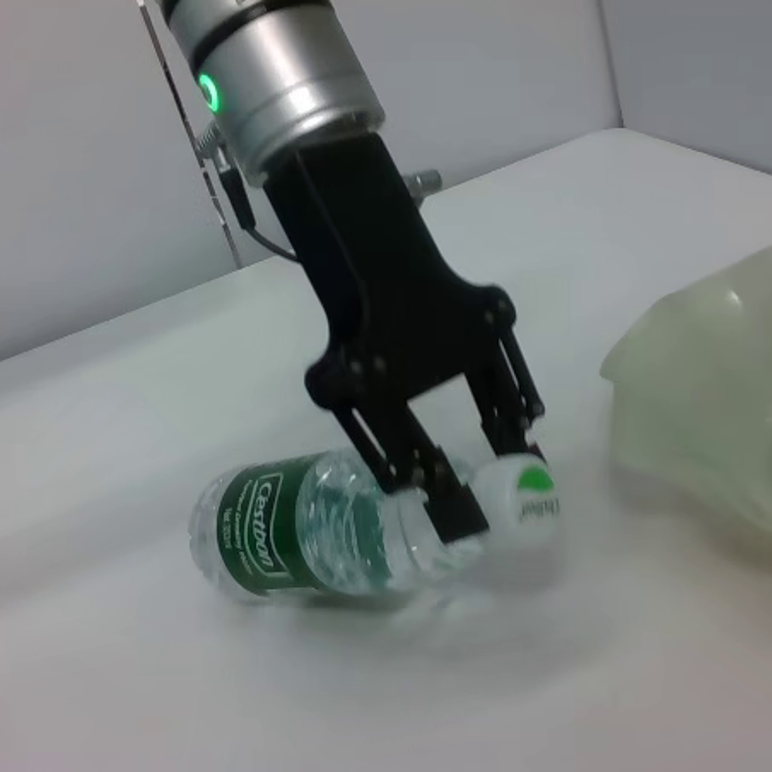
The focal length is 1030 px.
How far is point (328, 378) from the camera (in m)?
0.345
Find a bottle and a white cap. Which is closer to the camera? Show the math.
Bottle: at (308, 525), depth ≈ 41.7 cm
White cap: at (516, 494), depth ≈ 35.4 cm
Depths: 35.4 < 41.7
Closer: white cap
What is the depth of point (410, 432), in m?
0.345
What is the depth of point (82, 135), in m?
0.798
